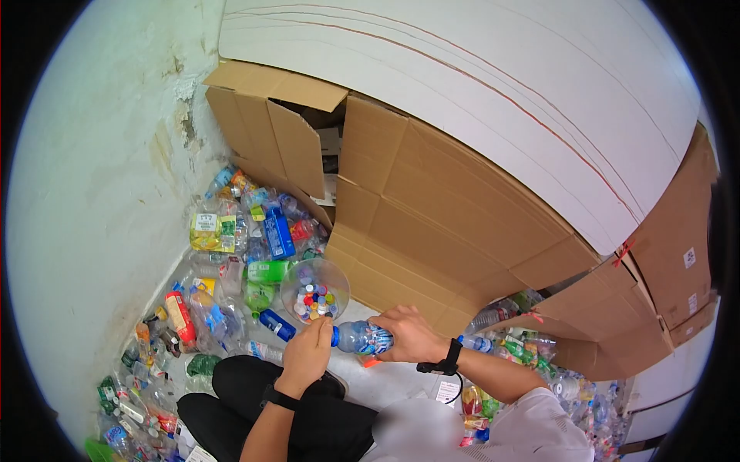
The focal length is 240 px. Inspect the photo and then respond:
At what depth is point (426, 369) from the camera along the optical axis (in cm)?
38.9

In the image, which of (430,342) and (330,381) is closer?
(430,342)

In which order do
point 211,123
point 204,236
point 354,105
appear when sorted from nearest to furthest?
1. point 354,105
2. point 211,123
3. point 204,236

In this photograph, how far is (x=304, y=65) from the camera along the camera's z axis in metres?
1.01

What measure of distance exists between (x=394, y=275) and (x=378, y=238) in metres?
0.17

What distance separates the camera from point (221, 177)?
770 mm

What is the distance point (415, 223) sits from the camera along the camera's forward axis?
0.69 meters

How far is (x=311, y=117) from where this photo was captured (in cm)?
68.3

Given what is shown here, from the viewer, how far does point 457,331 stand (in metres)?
0.90

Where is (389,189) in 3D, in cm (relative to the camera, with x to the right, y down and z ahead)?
(5.5, -11.6, 59.3)

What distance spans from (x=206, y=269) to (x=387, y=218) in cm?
70.3

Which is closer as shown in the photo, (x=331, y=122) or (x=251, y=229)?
(x=331, y=122)

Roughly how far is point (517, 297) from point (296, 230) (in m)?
1.07

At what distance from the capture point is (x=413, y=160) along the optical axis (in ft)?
1.59

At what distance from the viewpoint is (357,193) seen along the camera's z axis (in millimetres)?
654

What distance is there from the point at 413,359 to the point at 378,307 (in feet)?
1.86

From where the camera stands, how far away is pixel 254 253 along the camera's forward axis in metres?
0.80

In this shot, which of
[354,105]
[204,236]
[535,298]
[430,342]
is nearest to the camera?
[430,342]

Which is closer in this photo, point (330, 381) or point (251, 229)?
point (330, 381)

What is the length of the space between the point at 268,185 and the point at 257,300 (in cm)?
43.2

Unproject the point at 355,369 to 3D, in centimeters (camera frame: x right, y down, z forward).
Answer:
(-4.6, 51.5, 80.3)

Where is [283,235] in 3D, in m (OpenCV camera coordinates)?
(-0.291, 0.002, 0.781)

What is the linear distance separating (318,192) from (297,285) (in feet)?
1.40
